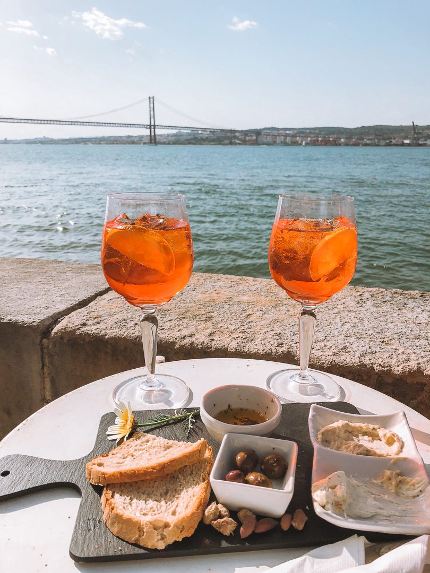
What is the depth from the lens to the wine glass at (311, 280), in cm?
39.6
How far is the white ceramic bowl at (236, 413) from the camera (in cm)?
34.0
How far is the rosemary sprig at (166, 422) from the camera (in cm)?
36.3
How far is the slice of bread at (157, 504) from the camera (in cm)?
26.6
